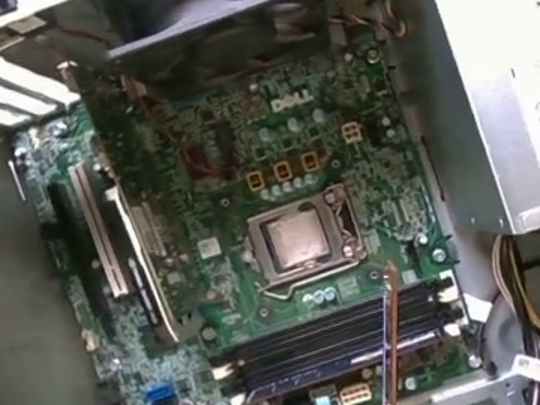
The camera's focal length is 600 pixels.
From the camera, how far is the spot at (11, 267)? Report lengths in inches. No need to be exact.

14 inches.

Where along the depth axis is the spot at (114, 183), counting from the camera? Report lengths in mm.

337 millimeters.

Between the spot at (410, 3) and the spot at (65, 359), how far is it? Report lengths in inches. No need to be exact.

11 inches.

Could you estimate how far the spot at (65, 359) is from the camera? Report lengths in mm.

375 millimeters.

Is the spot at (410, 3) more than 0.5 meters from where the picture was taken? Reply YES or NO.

NO.

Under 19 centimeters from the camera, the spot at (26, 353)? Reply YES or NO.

NO.

